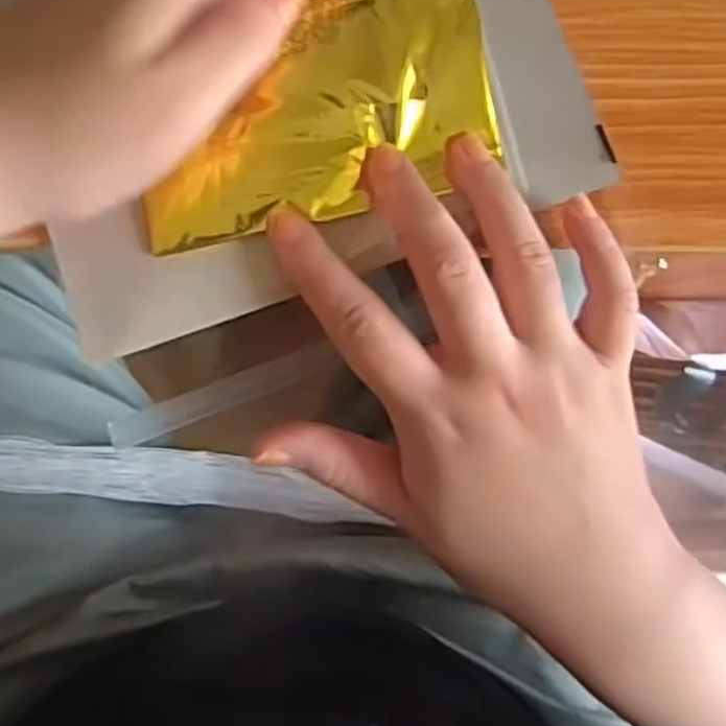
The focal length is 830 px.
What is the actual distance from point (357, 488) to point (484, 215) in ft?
0.33

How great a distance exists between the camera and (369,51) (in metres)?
0.27

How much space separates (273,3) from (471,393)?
0.13 meters

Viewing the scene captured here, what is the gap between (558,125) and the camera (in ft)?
0.94

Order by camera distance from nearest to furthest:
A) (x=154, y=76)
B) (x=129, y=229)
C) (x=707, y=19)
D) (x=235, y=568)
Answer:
1. (x=154, y=76)
2. (x=129, y=229)
3. (x=707, y=19)
4. (x=235, y=568)

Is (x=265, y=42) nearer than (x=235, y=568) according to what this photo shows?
Yes

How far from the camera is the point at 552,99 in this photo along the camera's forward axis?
28.7cm

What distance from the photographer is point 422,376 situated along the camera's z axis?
268 mm

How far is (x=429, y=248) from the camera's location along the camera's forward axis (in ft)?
0.86

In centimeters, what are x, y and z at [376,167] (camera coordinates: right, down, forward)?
(0.5, -6.7, 27.8)

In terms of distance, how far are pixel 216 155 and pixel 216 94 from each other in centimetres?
5.6

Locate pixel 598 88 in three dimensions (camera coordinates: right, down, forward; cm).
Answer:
(8.6, -10.1, 29.7)

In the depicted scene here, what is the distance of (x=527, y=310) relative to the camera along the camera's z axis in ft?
0.89

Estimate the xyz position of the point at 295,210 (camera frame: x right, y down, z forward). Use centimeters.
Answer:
(-2.3, -5.2, 27.3)

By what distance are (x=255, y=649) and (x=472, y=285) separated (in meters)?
0.27

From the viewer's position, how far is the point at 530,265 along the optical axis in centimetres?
27.0

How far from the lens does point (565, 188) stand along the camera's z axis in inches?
11.31

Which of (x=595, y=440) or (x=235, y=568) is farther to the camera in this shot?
(x=235, y=568)

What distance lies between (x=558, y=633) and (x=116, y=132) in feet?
0.69

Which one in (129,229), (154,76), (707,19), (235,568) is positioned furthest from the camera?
(235,568)

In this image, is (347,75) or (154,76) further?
(347,75)

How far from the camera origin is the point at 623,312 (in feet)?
0.90

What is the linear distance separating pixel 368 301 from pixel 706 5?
0.17 meters
